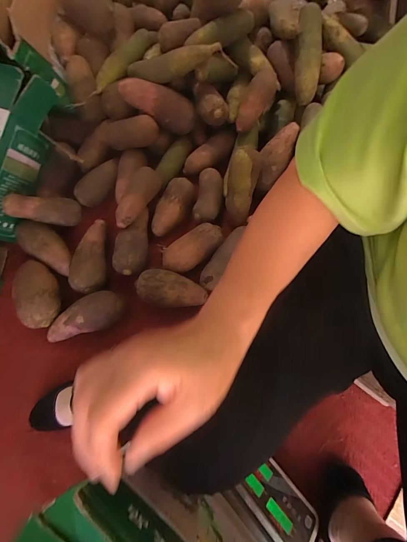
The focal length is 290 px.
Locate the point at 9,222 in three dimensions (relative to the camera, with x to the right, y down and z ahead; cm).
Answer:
(-45.2, -11.4, 68.1)

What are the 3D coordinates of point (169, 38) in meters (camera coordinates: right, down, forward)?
(-0.083, -0.561, 0.703)

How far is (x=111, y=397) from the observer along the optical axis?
0.580 feet

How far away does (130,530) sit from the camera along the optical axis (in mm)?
218

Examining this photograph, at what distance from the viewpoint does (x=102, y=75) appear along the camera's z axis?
72.5 cm

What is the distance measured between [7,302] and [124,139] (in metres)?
0.496

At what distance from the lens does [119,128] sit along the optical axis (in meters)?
0.704

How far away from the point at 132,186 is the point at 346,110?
1.762 ft

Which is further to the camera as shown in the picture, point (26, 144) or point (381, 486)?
point (26, 144)

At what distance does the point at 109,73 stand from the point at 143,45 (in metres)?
0.105

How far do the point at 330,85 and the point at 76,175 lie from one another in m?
0.681

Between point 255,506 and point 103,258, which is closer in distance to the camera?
point 255,506

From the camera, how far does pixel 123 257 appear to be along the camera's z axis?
25.47 inches

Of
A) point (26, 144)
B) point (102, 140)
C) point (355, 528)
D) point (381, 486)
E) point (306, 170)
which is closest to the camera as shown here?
point (306, 170)

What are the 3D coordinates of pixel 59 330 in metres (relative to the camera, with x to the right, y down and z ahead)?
(-0.314, 0.131, 0.639)

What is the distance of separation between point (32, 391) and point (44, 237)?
0.354 meters

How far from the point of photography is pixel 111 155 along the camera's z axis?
77.0 cm

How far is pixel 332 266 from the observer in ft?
1.125

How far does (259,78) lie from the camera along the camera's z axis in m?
0.670

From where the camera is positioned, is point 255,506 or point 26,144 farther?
point 26,144

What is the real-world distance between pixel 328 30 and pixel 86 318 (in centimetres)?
84.9

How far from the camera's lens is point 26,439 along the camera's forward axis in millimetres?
645

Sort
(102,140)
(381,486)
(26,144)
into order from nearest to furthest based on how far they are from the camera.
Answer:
(381,486) < (26,144) < (102,140)
